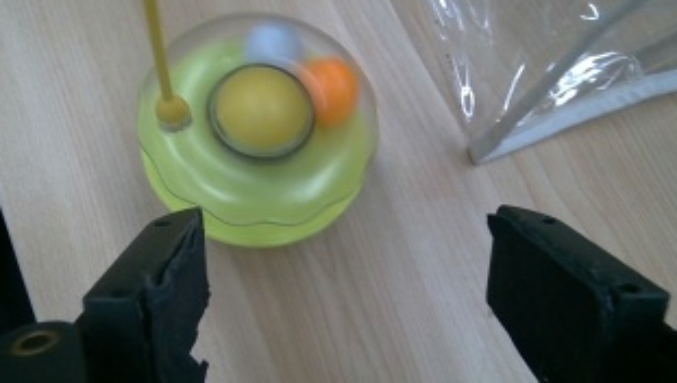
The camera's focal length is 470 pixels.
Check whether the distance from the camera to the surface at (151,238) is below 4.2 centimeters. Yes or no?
no
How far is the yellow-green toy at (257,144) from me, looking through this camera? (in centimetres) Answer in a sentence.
The camera is 15.8 centimeters from the yellow-green toy at (257,144).
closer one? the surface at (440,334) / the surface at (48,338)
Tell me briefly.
Closer: the surface at (48,338)
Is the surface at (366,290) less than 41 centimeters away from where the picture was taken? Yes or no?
yes
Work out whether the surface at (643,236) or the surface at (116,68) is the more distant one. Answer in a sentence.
It's the surface at (643,236).
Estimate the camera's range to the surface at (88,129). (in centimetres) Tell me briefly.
Close to 20.3 centimeters.
